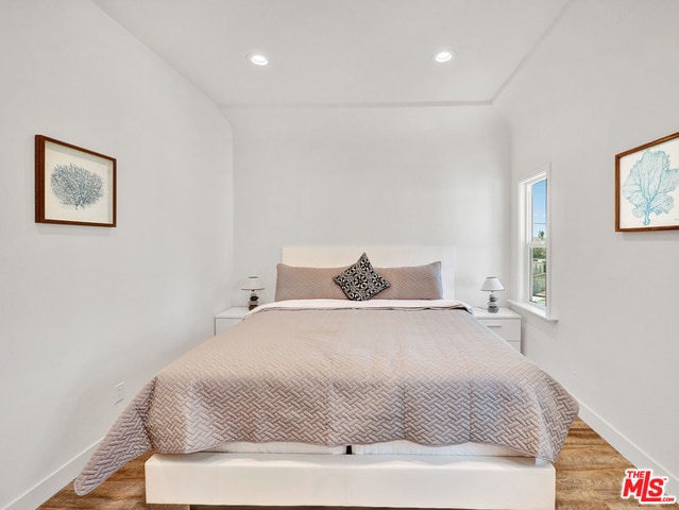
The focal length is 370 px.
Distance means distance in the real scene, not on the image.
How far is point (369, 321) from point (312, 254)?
1.51 m

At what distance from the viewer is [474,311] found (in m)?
3.56

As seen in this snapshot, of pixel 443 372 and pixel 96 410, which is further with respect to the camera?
pixel 96 410

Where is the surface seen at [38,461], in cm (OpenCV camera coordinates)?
(-141, 97, 176)

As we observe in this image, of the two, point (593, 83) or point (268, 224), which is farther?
point (268, 224)

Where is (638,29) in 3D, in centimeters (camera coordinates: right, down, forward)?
(155, -117, 194)

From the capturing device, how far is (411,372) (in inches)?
62.5

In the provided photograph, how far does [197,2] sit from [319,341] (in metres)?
2.01

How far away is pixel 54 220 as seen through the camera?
1.84m

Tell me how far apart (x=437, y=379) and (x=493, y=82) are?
2.66m

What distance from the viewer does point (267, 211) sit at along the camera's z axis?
4.01 m

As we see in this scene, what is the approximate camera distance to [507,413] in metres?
1.50

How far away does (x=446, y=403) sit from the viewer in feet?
4.99

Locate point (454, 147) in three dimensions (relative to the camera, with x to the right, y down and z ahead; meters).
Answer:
(1.19, -1.12, 3.88)

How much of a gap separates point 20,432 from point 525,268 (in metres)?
3.85

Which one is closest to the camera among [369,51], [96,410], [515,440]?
[515,440]

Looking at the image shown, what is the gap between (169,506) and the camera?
1.72m

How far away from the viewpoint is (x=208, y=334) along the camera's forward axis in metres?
3.46

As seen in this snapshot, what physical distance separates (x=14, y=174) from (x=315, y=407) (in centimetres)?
167

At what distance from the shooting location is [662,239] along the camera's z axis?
6.06ft

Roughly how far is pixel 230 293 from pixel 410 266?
192 centimetres

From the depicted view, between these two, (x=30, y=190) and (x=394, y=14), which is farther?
(x=394, y=14)

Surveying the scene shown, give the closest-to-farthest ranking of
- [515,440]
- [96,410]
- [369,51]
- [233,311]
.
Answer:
[515,440], [96,410], [369,51], [233,311]
